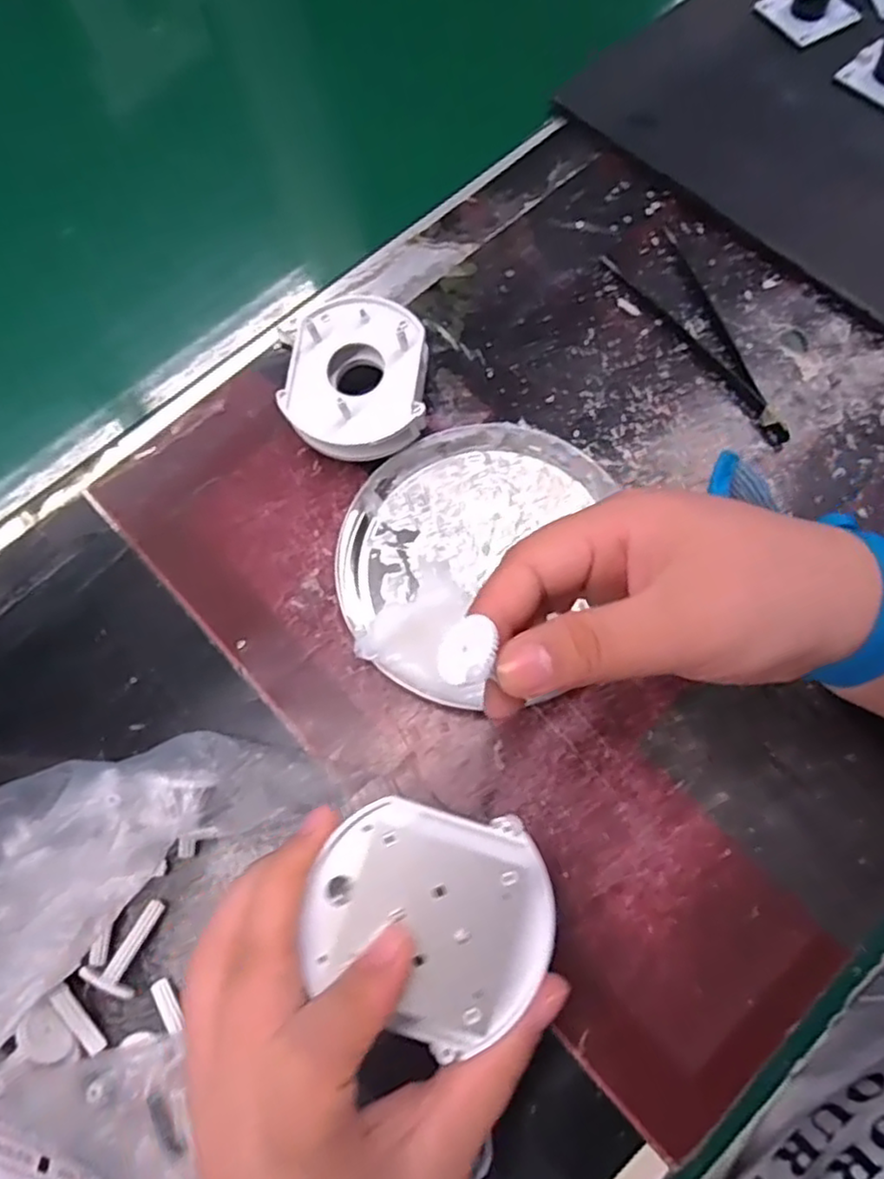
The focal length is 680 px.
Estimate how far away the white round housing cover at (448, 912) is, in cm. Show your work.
Edges: (440, 810), (440, 1064)
Physical span across the line of sight: about 6.9 cm
Span in pixels = 1064 - 810 = 254 px
Depth = focal length * physical span / span in pixels = 680 * 6.9 / 254 = 18.5 cm
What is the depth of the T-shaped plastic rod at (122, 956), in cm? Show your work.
Edges: (86, 982), (166, 905)
Physical span across the line of sight: about 4.2 cm
Span in pixels = sqrt((166 - 86)^2 + (982 - 905)^2) = 111 px
Depth = focal length * physical span / span in pixels = 680 * 4.2 / 111 = 25.7 cm
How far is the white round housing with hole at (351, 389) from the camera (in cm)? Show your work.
Edges: (351, 295), (351, 462)
Physical span across the line of sight: about 7.7 cm
Span in pixels = 462 - 295 = 167 px
Depth = focal length * physical span / span in pixels = 680 * 7.7 / 167 = 31.4 cm
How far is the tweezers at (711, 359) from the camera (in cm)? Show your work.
Edges: (602, 258), (789, 439)
Physical span across the line of sight: about 12.7 cm
Span in pixels = sqrt((789 - 602)^2 + (439 - 258)^2) = 260 px
Depth = focal length * physical span / span in pixels = 680 * 12.7 / 260 = 33.2 cm
